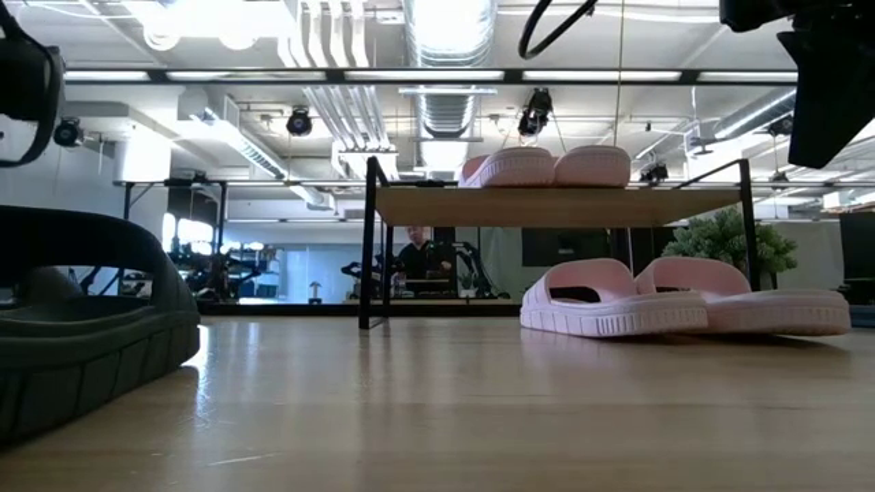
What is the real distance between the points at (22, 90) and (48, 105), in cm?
1.9
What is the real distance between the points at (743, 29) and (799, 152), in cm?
11.4
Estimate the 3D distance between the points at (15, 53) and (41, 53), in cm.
1.5
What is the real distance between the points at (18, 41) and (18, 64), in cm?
6.3
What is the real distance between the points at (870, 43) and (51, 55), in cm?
44.1
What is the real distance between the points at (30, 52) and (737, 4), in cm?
42.6
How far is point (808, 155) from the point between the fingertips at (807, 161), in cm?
2.5
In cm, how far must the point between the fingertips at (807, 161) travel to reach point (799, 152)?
2.5
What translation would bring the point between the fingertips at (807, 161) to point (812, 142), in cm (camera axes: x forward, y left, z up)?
-2.3, 1.6, 0.7
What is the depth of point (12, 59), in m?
0.226
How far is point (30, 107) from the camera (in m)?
0.235
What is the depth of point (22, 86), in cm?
22.9
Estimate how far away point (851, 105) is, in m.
0.249
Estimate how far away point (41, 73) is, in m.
0.236
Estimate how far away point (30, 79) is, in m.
0.230
